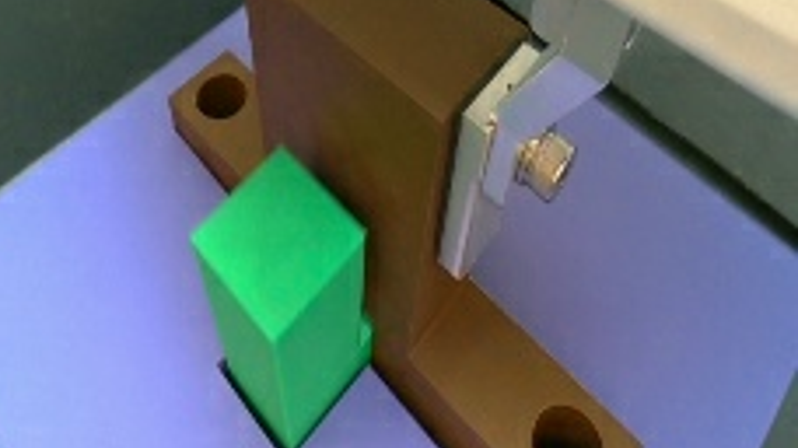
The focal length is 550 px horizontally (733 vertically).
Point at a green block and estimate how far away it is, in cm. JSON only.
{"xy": [281, 264], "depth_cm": 12.6}
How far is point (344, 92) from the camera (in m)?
0.12
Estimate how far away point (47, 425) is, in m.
0.16
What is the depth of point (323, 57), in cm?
12.1
